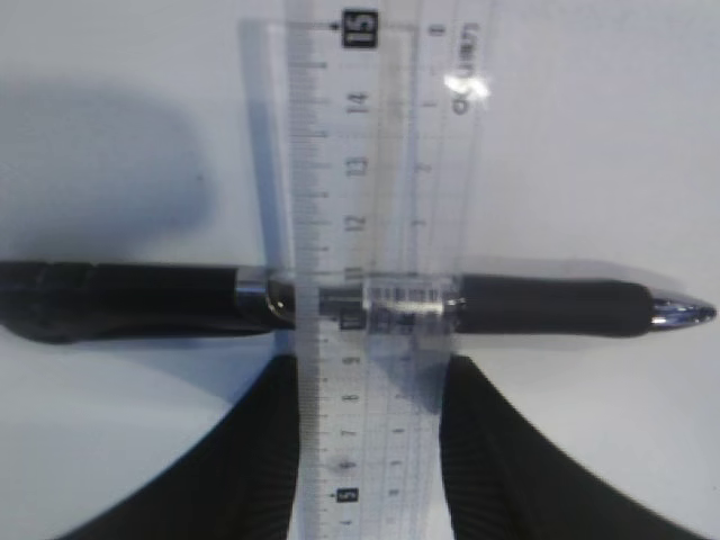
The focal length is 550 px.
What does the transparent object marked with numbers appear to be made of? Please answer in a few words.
Clear plastic
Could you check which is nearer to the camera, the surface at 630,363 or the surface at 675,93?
The surface at 675,93
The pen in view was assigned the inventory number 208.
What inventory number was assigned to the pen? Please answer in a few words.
Inventory number 208
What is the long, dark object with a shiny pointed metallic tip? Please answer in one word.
Pen
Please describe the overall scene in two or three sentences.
A transparent ruler is held upright between two dark gripper fingers at the bottom of the view. Behind it, a black pen with silver-coloured parts lies horizontally on a pale, plain surface. The image is slightly blurred, and soft shadows fall across the surface.
